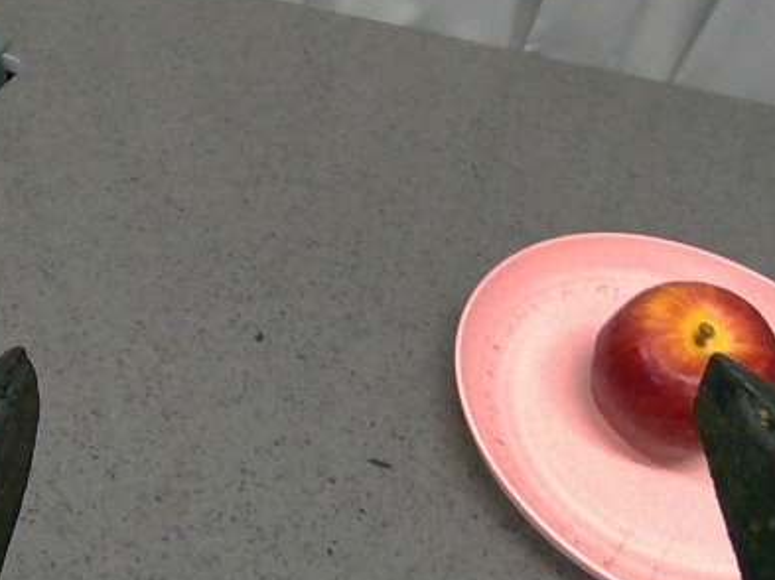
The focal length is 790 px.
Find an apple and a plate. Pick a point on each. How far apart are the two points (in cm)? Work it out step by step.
Apple: at (653, 348), depth ≈ 34.8 cm
Plate: at (635, 521), depth ≈ 35.3 cm
Gap in the image plane ≈ 7.9 cm
Depth gap = 35.3 − 34.8 = 0.5 cm
Total distance = √(gap in the image plane² + depth gap²) = √(7.9² + 0.5²) = 7.9 cm
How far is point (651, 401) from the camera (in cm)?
34.5
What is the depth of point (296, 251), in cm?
47.8
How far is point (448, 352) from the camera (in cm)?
42.6
